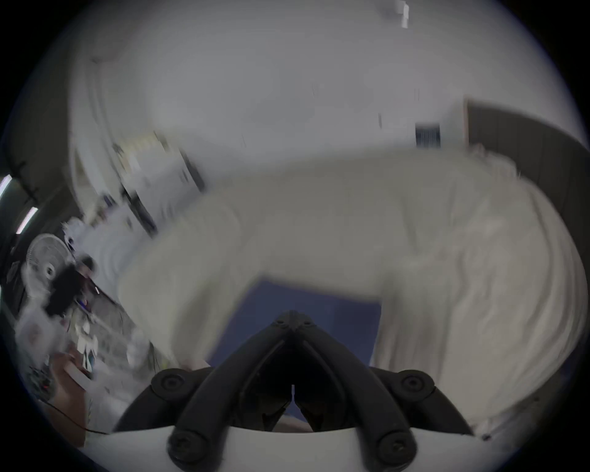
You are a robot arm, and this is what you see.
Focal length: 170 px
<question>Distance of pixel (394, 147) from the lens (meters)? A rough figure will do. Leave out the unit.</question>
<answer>0.66</answer>
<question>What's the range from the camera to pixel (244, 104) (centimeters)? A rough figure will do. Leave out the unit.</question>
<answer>97</answer>
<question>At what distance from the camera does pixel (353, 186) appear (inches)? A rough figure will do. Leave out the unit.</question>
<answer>20</answer>
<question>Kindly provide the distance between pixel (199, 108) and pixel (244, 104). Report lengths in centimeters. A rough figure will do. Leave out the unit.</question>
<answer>44</answer>
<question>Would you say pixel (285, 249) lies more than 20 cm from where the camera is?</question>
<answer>Yes.</answer>
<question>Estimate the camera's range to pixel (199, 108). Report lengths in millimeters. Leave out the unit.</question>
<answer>1034</answer>
